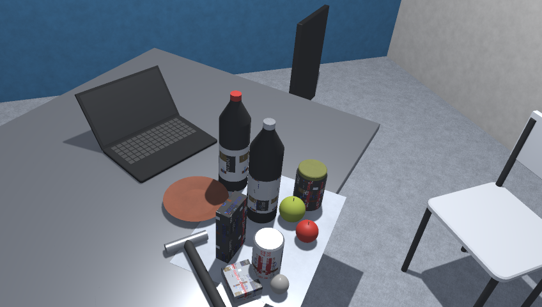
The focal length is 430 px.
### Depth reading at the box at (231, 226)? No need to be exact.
approx. 1018 millimeters

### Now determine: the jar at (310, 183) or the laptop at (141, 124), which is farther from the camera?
the laptop

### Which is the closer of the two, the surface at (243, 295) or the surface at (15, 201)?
the surface at (243, 295)

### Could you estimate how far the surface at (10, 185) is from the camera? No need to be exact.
approx. 1246 millimeters

